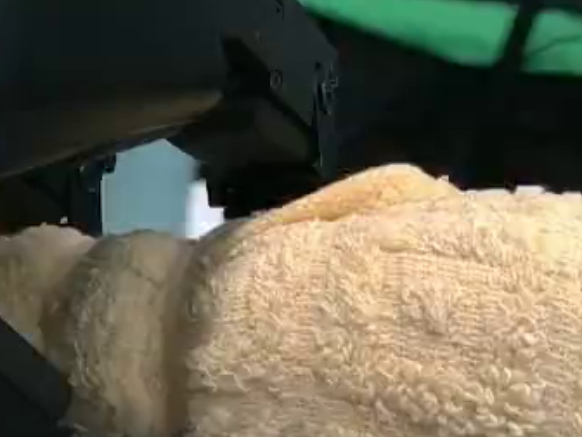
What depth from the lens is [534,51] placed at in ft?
2.08

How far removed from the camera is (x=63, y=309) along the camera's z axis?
101 millimetres

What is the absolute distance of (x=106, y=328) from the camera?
0.10 metres

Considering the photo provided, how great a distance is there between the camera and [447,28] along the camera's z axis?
62.0 cm

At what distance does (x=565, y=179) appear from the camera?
2.465 ft

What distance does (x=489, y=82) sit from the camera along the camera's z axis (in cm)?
63.0

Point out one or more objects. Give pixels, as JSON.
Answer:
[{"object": "towel", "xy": [420, 365]}]

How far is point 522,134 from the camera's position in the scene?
755mm

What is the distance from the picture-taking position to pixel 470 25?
637 mm

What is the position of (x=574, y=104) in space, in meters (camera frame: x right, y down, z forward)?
(0.286, -0.114, 0.729)
